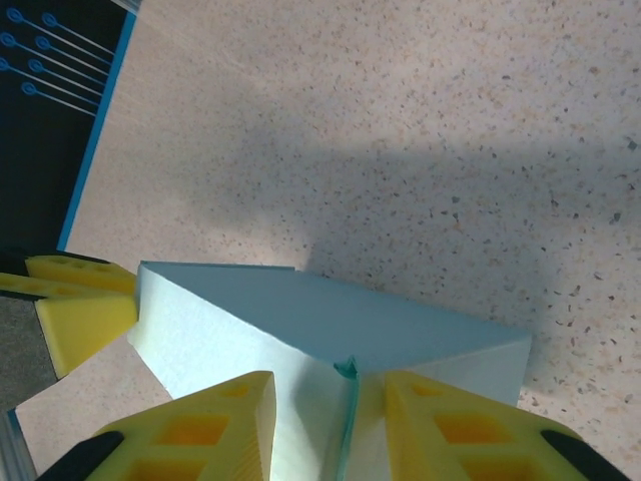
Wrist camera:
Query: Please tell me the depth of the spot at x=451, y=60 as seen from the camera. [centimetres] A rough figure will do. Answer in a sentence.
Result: In camera coordinates, the spot at x=451, y=60 has a depth of 23cm.
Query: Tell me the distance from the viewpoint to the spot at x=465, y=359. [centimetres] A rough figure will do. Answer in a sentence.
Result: The distance between the lens and the spot at x=465, y=359 is 12cm.
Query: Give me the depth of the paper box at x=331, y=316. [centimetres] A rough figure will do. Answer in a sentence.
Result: The distance from the camera to the paper box at x=331, y=316 comes out to 14cm.
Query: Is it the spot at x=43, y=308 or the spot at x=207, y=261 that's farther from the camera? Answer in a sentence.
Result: Between the spot at x=43, y=308 and the spot at x=207, y=261, the greater distance from the camera belongs to the spot at x=207, y=261.
